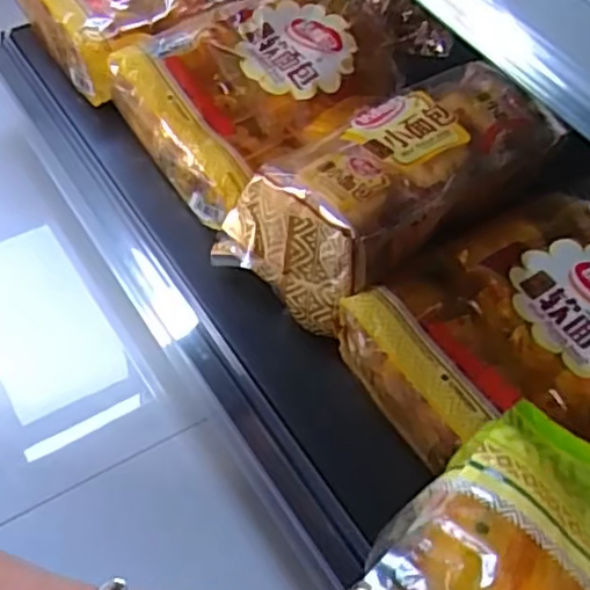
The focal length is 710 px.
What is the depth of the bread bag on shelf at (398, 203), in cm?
53.7
